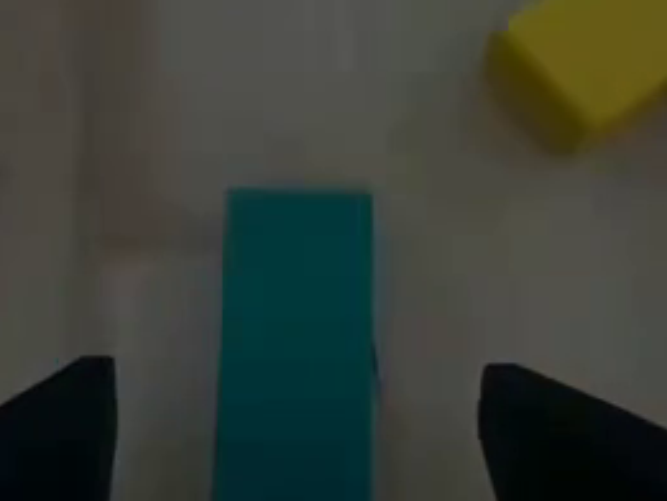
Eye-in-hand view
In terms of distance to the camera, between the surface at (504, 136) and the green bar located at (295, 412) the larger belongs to the surface at (504, 136).
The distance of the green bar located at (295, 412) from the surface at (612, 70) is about 7.8 centimeters.
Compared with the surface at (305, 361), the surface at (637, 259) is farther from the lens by 2.7 centimeters.
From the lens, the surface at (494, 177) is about 15.5 centimeters away.
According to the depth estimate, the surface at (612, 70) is 14.5 centimeters from the camera.
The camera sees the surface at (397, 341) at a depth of 14.6 centimeters.
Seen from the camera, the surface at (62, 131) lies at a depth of 15.3 centimeters.
